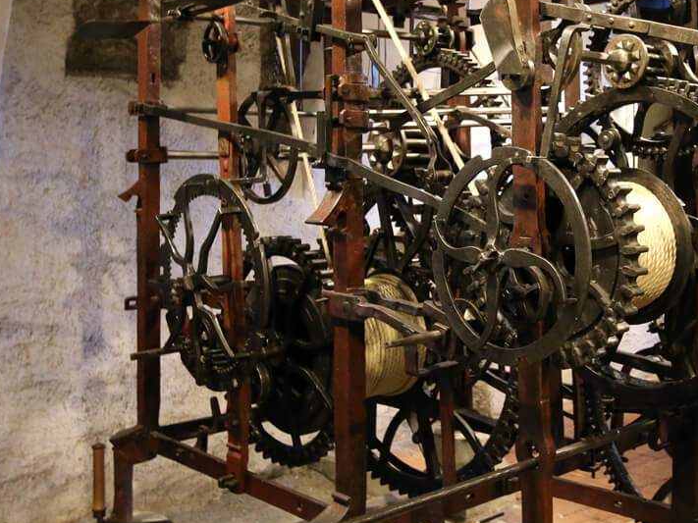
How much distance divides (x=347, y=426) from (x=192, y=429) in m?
1.28

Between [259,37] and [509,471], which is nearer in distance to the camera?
[509,471]

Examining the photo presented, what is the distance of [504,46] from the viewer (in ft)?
8.08

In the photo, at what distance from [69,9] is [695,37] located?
11.2ft

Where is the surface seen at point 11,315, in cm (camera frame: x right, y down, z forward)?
(-156, 24, 516)

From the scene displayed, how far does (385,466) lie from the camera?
3.80 m

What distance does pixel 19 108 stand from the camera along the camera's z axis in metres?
5.10

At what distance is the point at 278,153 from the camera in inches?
157

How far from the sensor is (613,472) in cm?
377

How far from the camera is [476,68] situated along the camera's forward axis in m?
3.52

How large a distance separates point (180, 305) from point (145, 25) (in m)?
1.04

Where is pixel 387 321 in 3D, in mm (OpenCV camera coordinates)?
(108, 161, 2816)

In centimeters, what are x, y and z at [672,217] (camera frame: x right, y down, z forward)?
(92, -12, 281)

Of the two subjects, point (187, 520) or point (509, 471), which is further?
point (187, 520)

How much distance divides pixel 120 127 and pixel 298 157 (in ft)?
6.61

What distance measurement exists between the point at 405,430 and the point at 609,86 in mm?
4157

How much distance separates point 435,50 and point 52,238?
2.37m

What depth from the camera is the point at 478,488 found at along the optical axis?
2895mm

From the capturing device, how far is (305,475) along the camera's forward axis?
6.03 meters

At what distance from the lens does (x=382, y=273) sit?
12.2 ft

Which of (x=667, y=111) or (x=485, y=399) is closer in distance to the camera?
(x=667, y=111)

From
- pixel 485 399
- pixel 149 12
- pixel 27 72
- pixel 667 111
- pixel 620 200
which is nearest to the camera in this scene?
pixel 620 200

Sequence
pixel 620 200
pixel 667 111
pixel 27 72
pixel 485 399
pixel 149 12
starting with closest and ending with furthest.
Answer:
pixel 620 200, pixel 667 111, pixel 149 12, pixel 27 72, pixel 485 399
